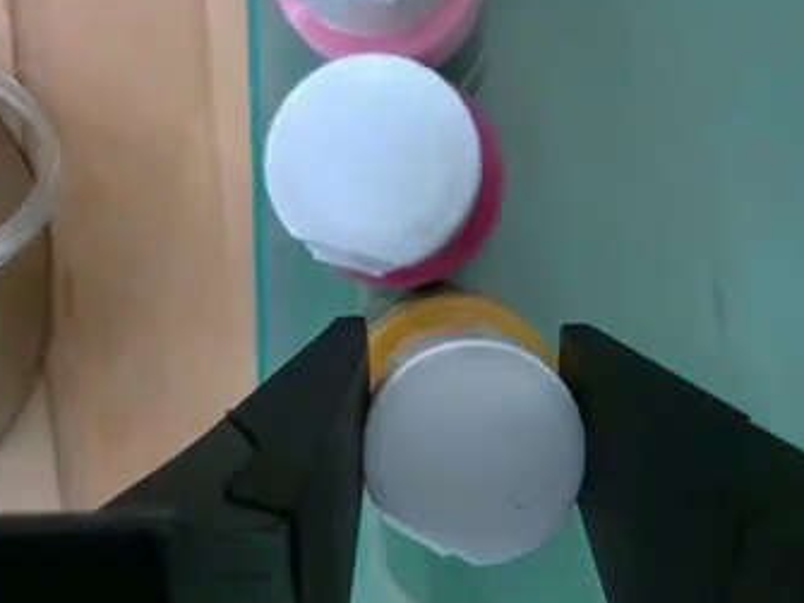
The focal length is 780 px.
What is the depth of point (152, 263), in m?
0.205
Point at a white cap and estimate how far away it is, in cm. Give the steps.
Location: (373, 150)
Opposite edges: (297, 86), (450, 239)
Span in the image = sqrt((450 - 297)^2 + (239 - 86)^2) = 216 px
Actual span: about 2.6 cm
Depth = focal length * actual span / span in the image = 780 * 2.6 / 216 = 9.4 cm
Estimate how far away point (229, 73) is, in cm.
20.4
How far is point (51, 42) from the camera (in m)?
0.210
